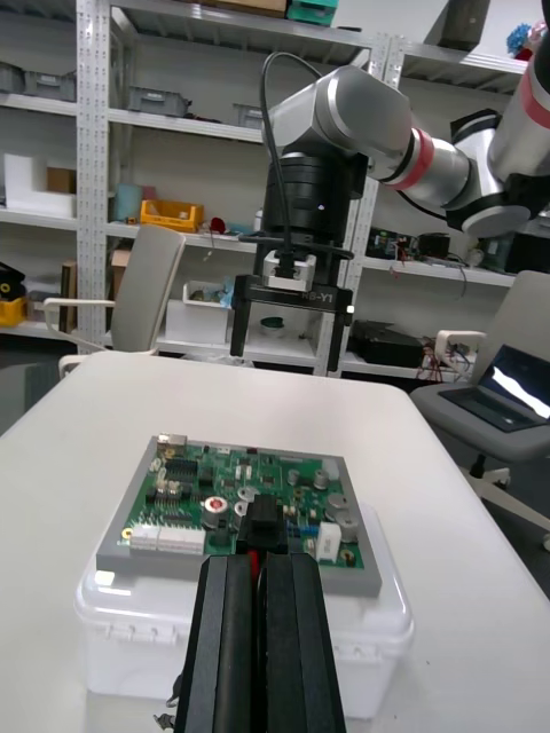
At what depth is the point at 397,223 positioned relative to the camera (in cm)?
282.7

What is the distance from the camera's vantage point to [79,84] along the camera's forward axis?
7.007 feet

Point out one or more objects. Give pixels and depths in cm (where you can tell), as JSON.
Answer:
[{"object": "board", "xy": [195, 488], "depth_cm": 37.4}, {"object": "red wire", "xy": [253, 566]}]

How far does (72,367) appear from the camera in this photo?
1043 millimetres

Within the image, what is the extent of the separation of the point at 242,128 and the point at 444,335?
1.428 m

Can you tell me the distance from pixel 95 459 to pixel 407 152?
0.556 m

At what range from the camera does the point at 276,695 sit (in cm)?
7.2

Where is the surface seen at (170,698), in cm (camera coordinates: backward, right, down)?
(-35.1, -8.0, 26.4)

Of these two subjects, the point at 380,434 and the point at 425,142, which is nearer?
the point at 425,142

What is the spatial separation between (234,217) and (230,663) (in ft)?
9.412

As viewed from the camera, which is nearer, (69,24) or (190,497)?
(190,497)

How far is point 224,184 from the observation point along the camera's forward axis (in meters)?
2.703

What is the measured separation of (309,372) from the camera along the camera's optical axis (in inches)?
113.83

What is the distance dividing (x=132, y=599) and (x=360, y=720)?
0.696 ft

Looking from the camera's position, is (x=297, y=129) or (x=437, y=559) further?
(x=437, y=559)

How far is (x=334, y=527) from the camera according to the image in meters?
0.311

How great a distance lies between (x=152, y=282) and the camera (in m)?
1.251

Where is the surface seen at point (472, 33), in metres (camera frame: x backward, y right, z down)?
(-2.052, 0.930, -1.533)
